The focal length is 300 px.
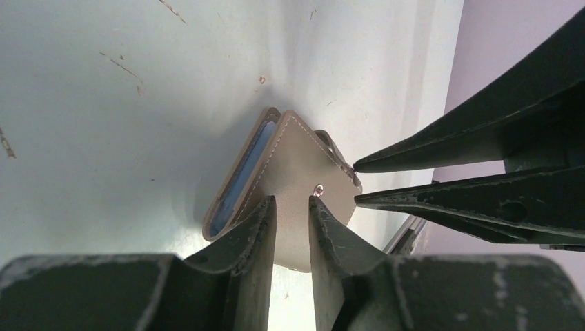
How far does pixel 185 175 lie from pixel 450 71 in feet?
1.824

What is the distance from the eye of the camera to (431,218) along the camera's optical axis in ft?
0.515

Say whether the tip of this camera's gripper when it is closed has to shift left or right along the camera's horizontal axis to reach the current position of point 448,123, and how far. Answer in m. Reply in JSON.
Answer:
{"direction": "right", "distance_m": 0.069}

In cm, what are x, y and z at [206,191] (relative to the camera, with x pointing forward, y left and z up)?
(14.2, 4.2, -1.2)

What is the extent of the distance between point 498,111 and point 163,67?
0.127 meters

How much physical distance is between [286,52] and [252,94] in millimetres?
35

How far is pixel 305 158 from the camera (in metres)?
0.164

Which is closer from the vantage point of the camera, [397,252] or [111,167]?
[111,167]

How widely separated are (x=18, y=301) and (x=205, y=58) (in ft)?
0.368

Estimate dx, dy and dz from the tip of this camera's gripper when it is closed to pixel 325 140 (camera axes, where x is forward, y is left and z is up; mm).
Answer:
(34, -21, 34)

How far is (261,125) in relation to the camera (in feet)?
0.518

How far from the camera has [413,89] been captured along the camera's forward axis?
0.378 metres

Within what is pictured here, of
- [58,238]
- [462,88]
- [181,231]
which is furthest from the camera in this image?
[462,88]

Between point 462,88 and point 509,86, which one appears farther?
point 462,88

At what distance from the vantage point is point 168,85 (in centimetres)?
11.5

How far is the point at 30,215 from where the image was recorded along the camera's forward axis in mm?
88

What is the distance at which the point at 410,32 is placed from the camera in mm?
326

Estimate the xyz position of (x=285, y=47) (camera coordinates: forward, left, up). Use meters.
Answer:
(0.165, 0.005, 0.066)

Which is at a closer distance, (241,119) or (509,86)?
(509,86)

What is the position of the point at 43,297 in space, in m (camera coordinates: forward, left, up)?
(0.031, 0.026, -0.014)

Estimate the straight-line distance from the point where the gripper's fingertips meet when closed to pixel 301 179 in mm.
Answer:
20

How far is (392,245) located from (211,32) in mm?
423

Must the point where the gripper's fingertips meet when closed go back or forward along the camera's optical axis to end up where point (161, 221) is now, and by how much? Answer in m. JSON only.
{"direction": "back", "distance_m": 0.025}

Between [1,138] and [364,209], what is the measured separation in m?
0.296

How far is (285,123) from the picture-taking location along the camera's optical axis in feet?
0.480

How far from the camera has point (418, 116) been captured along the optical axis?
427mm

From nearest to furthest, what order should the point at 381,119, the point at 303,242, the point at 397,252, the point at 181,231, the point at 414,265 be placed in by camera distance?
1. the point at 414,265
2. the point at 181,231
3. the point at 303,242
4. the point at 381,119
5. the point at 397,252
